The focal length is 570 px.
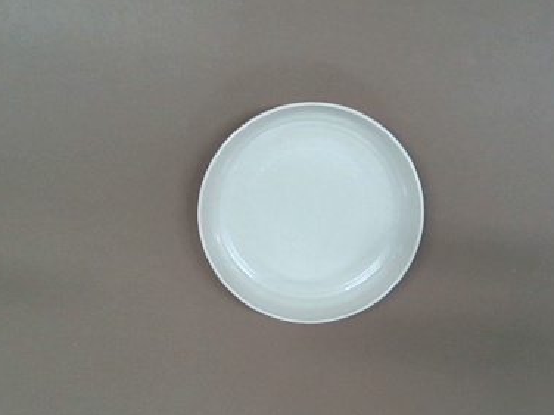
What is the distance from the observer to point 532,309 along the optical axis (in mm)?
539

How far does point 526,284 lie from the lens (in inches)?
21.04

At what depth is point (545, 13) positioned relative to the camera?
0.487 m

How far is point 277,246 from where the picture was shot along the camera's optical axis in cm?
52.7

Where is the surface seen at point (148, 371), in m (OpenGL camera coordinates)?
(-0.127, -0.163, -0.560)

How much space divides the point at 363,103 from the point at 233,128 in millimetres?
117

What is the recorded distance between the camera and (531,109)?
50.3 centimetres

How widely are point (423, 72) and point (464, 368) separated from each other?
289 mm

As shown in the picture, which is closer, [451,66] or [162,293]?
[451,66]

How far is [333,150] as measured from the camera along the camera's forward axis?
507 millimetres

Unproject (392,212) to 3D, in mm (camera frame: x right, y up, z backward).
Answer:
(105, -5, -515)

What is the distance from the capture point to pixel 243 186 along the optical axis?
513mm

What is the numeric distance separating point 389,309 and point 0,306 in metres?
0.373

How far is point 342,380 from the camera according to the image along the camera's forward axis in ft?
1.829

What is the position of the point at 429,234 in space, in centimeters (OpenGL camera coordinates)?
(14.2, -2.6, -52.6)

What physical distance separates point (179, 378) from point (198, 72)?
294 mm

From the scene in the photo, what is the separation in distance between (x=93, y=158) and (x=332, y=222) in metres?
0.223

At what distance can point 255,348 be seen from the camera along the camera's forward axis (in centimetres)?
55.2

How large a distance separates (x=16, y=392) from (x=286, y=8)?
0.451 m

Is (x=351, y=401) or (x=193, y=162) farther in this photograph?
(x=351, y=401)
